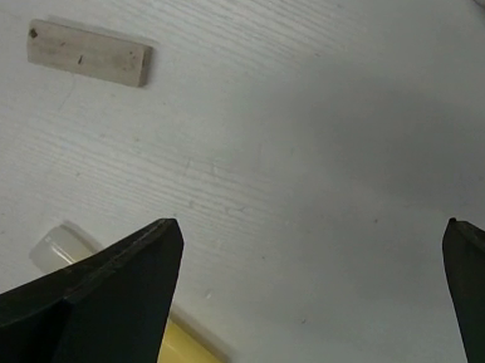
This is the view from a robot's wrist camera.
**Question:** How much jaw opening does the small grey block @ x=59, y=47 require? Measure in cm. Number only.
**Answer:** 2.0

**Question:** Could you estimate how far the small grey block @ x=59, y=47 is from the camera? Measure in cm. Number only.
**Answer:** 22.8

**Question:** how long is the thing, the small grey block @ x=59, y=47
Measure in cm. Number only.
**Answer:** 5.6

